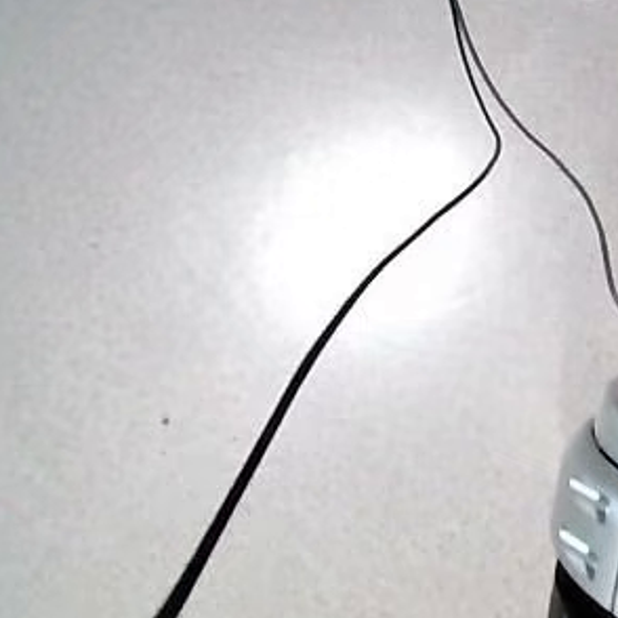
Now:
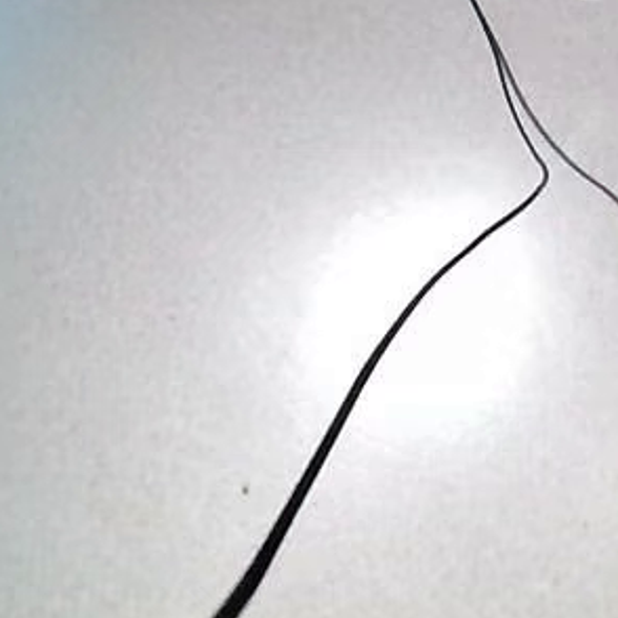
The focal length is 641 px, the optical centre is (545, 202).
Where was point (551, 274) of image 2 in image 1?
[487, 231]
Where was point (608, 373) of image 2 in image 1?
[533, 332]
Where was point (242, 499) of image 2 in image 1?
[162, 429]
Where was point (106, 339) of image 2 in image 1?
[25, 262]
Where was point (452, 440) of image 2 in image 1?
[376, 386]
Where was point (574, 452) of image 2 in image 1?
[494, 405]
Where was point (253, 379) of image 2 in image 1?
[178, 313]
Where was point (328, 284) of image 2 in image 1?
[260, 224]
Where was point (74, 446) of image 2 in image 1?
out of view
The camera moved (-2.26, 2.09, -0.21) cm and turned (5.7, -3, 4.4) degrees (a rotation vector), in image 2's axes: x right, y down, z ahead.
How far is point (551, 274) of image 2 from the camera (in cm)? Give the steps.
In image 1: (487, 231)
Lens distortion: small
Corrected for the turn = (487, 231) rotated by (-5.7, 3, -4.4) degrees = (525, 298)
Disparity in x = 525 - 551 = -26 px
Pixels from centre = 525 - 545 = -20 px
Depth = (focal length * move right - pixels from centre * move ahead) / disparity = (641 * (-2.26) - (-20) * (-0.21)) / (-26) = (-1448.66 - 4.2) / (-26) = -1452.86 / (-26) = 55.9 cm
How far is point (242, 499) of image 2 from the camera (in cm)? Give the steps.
In image 1: (162, 429)
Lens distortion: too large to triangulate
Depth ≈ 55.0 cm
